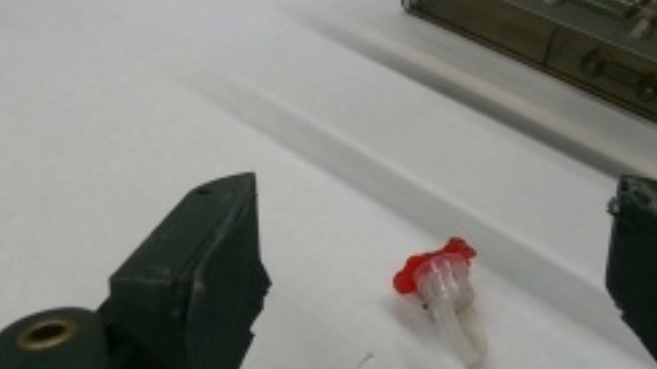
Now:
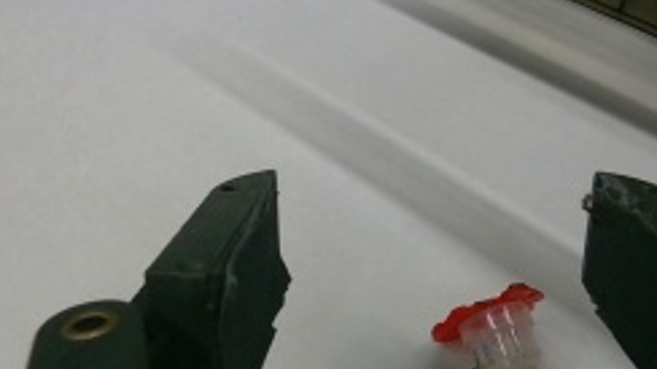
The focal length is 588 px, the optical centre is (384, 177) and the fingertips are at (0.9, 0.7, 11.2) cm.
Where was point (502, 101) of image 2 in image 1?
[451, 127]
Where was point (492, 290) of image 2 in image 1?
[437, 245]
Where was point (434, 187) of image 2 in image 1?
[397, 186]
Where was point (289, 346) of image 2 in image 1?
[281, 296]
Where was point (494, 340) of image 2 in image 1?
[437, 281]
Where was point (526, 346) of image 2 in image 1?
[462, 287]
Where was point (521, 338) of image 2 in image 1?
[458, 281]
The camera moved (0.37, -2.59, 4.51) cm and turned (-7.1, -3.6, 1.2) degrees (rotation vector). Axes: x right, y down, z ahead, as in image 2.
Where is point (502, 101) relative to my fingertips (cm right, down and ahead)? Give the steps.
In image 1: (451, 127)
Lens distortion: small
Without the rotation = (451, 127) rotated by (7.1, 3.6, -1.2) degrees = (489, 50)
Parallax in y = 50 − 101 = -51 px
Pixels from centre = 50 − 177 = -127 px
Depth = (focal length × move down − pixels from centre × move ahead) / parallax = (588 × (-2.59) − (-127) × 4.51) / (-51) = (-1522.92 − (-572.77)) / (-51) = -950.15 / (-51) = 18.6 cm
Right of the camera = (x − centre x) × depth / focal length = (502 − 384) × 18.6 / 588 = 3.7 cm
Down from the camera = (y − centre y) × depth / focal length = (101 − 177) × 18.6 / 588 = -2.4 cm
Offset = (right, down, depth) − fingertips = (3.7, -2.4, 18.6) − (0.9, 0.7, 11.2) = (2.8, -3.1, 7.4) cm
Would closing now pinch that exact spot? no
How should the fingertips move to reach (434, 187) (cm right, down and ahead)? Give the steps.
In image 1: (397, 186)
Lens distortion: small
Without the rotation = (397, 186) rotated by (7.1, 3.6, -1.2) degrees = (434, 112)
Parallax in y = 112 − 187 = -75 px
Pixels from centre = 112 − 177 = -65 px
Depth = (focal length × move down − pixels from centre × move ahead) / parallax = (588 × (-2.59) − (-65) × 4.51) / (-75) = (-1522.92 − (-293.15)) / (-75) = -1229.77 / (-75) = 16.4 cm
Right of the camera = (x − centre x) × depth / focal length = (434 − 384) × 16.4 / 588 = 1.4 cm
Down from the camera = (y − centre y) × depth / focal length = (187 − 177) × 16.4 / 588 = 0.3 cm
Offset = (right, down, depth) − fingertips = (1.4, 0.3, 16.4) − (0.9, 0.7, 11.2) = (0.5, -0.4, 5.2) cm
Would closing now pinch that exact spot? no
